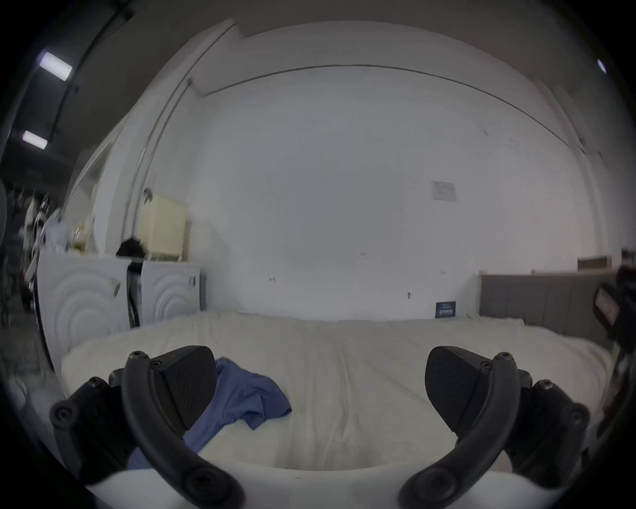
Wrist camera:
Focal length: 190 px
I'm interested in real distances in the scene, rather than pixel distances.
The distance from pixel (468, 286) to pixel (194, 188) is 2.59 m.
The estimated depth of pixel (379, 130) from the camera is 1.34 m.
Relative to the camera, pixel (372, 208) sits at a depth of 1.29 m.
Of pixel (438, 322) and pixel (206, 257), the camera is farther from pixel (206, 257).
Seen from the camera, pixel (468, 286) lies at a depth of 1.12 m.
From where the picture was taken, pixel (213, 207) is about 1.50 m away.
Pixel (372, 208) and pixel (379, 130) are 0.76 m apart.
